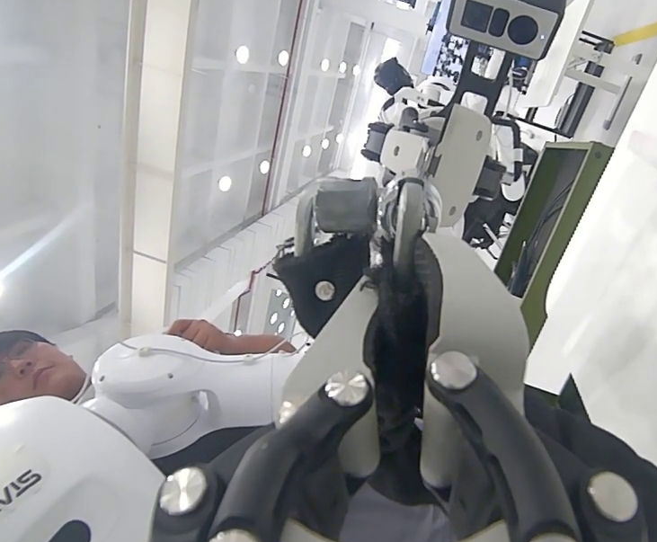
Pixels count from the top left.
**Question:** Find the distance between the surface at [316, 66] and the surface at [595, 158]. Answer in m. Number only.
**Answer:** 6.22

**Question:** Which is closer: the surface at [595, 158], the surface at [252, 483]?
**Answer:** surface at [252, 483]

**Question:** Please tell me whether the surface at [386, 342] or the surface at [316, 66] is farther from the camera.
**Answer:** surface at [316, 66]

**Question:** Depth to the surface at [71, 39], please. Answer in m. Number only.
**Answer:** 3.89

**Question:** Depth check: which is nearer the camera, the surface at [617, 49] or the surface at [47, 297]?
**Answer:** surface at [617, 49]

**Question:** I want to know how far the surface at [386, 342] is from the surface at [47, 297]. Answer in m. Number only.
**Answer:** 5.19

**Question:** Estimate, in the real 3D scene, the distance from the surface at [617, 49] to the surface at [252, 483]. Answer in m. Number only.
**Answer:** 3.70

